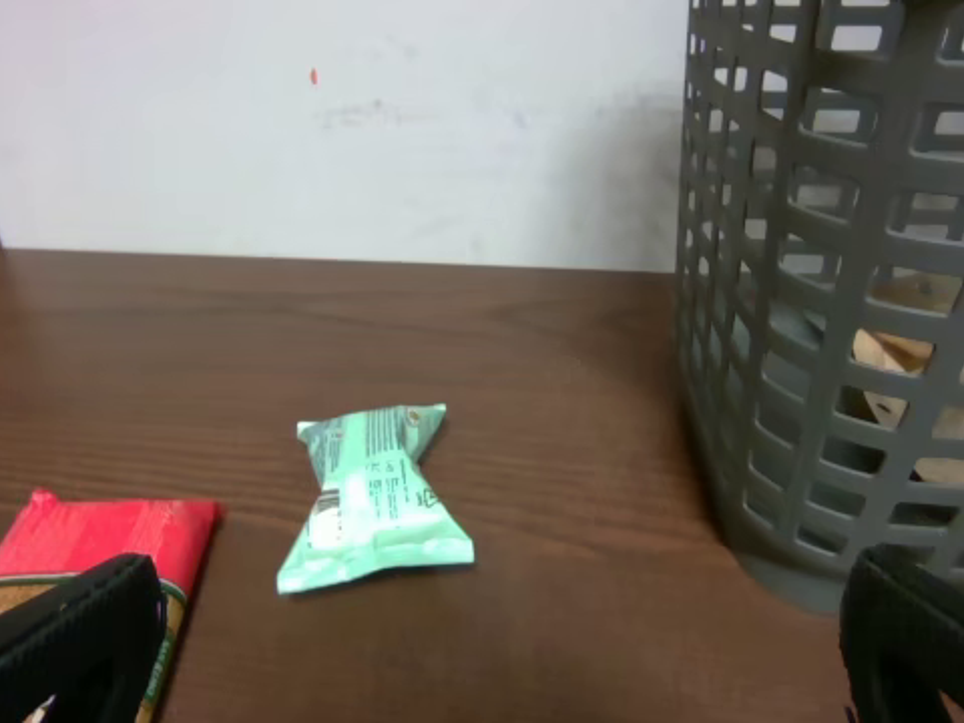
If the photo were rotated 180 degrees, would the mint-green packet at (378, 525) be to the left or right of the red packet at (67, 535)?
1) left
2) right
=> 1)
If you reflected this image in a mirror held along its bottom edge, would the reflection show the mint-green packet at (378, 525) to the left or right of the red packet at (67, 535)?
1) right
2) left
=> 1)
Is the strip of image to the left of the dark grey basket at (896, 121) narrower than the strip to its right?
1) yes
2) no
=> 2)
